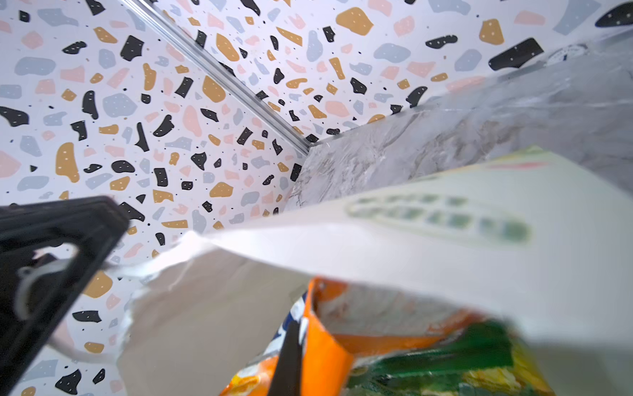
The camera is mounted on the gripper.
Of the spot at (378,66) and the spot at (136,162), which has the smaller depth?
[a] the spot at (378,66)
[b] the spot at (136,162)
-> a
Which is more close to camera, the spot at (264,9) or the spot at (89,260)?
[a] the spot at (264,9)
[b] the spot at (89,260)
-> b
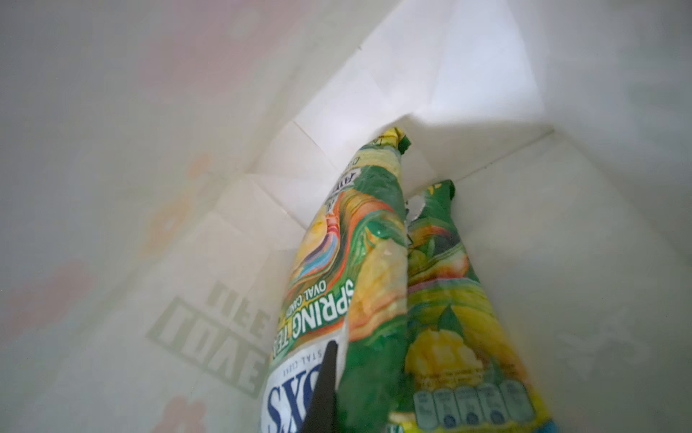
Of the spot at (438,100) and the Spring Tea pouch at pixel (337,285), which has the smaller depth?
[a] the Spring Tea pouch at pixel (337,285)
[b] the spot at (438,100)
-> a
Which is more close to camera, the spot at (227,375) or the spot at (398,36)?
[a] the spot at (227,375)
[b] the spot at (398,36)
-> b
